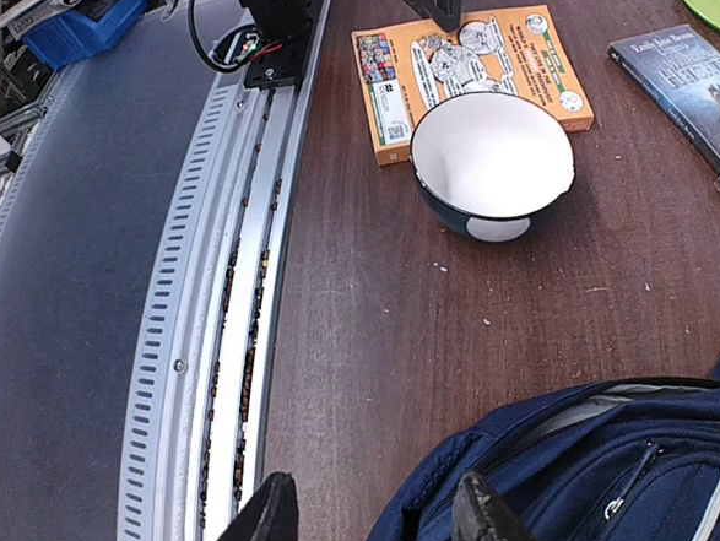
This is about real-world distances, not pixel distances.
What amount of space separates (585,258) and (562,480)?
0.18m

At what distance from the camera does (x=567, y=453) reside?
17.5 centimetres

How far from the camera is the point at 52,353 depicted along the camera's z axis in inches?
13.47

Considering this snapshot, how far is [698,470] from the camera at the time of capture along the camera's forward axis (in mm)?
137

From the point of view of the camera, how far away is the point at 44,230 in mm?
416

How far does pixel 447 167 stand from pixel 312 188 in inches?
4.92

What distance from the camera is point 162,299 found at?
33.8 centimetres

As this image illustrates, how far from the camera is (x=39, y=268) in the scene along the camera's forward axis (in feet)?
1.29

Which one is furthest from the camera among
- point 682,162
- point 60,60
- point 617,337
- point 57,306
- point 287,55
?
point 60,60

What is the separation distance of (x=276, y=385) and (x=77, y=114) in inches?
20.87

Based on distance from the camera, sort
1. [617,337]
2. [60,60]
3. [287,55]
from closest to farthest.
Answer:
[617,337] → [287,55] → [60,60]

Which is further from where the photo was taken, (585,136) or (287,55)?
(287,55)

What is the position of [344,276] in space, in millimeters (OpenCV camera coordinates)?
(-12, 5, 316)

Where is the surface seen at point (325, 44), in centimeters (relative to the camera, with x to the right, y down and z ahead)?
(-4.1, -26.2, 43.5)

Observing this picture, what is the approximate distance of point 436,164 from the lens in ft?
0.92

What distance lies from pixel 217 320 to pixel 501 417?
0.737ft

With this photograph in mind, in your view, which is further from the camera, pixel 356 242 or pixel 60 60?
pixel 60 60

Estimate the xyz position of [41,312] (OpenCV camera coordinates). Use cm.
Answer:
(-35.4, 4.6, 36.6)

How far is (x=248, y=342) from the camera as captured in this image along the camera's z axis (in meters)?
0.31

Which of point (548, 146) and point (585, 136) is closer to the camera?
point (548, 146)

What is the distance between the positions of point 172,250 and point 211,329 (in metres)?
0.09

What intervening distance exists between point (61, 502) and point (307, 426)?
26.7 cm

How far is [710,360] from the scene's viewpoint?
0.23m
